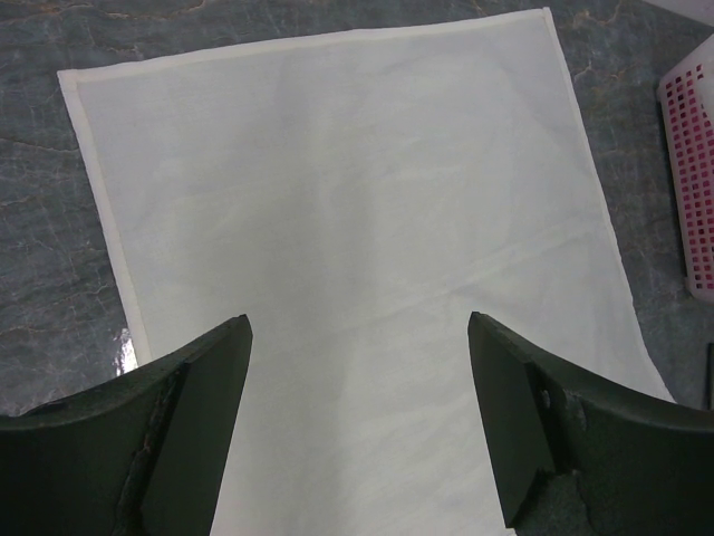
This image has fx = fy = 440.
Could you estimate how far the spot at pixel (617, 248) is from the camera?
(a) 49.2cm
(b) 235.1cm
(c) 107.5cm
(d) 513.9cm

(a) 49.2cm

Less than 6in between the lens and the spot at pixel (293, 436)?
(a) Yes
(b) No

(b) No

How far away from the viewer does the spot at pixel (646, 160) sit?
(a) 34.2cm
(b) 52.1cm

(b) 52.1cm

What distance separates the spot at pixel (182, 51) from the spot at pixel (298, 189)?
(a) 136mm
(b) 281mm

(a) 136mm

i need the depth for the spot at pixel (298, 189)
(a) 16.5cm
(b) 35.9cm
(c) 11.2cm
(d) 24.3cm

(b) 35.9cm

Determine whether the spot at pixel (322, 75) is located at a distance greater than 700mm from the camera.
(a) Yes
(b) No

(b) No

